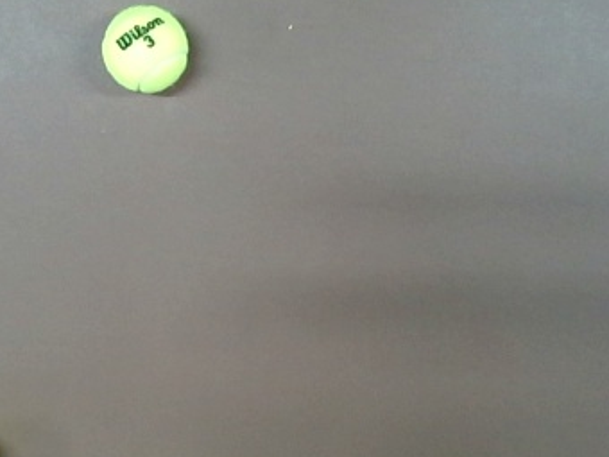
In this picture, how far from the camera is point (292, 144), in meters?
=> Point (292, 144) sits about 0.616 meters away.
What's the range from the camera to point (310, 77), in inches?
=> The camera is 23.9 inches from point (310, 77).
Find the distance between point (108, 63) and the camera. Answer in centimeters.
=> 54.3 centimeters or so.
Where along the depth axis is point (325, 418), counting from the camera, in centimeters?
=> Looks like 66.6 centimeters.
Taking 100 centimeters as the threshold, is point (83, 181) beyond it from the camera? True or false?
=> false
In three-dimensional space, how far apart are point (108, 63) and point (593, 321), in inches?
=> Approximately 19.5 inches.
